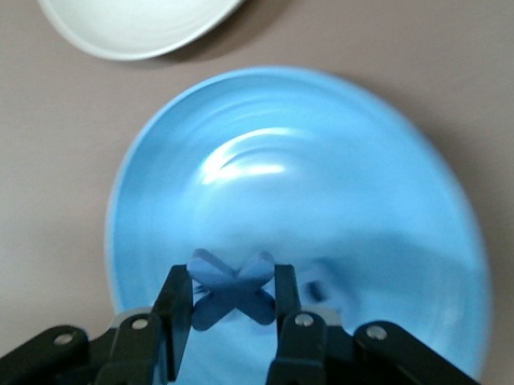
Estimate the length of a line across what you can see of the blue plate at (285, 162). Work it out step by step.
True size ~ 19.1 cm
Edges: (119, 173), (481, 239)
Apparent size = sqrt((481 - 119)**2 + (239 - 173)**2) = 368 px
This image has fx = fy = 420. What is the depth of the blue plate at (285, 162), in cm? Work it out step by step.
Depth = focal length * true size / apparent size = 420 * 19.1 / 368 = 21.8 cm
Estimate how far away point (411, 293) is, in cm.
18.5
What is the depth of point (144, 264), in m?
0.250
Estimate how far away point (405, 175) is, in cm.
18.1
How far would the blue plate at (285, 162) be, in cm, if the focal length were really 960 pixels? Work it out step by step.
Depth = focal length * true size / apparent size = 960 * 19.1 / 368 = 49.8 cm
